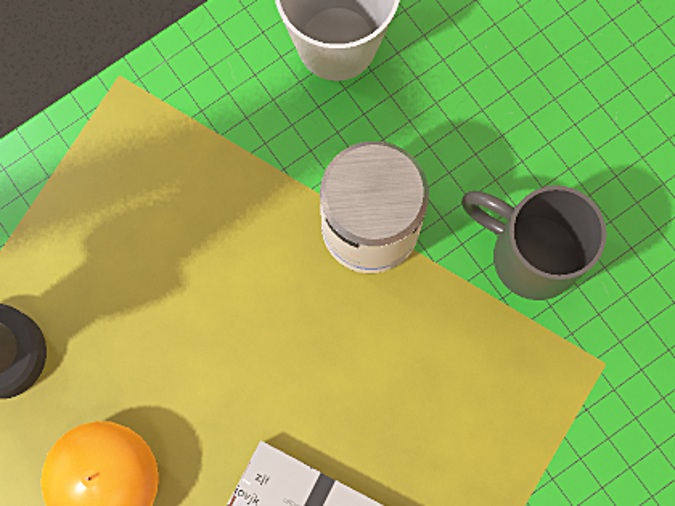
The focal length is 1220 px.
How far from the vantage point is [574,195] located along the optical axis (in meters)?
0.85

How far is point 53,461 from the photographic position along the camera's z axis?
837 millimetres

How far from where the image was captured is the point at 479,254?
0.93m

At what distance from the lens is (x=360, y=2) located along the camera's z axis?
948 millimetres

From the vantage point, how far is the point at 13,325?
886 mm

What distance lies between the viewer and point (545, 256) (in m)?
0.93

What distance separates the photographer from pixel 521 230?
3.058 feet
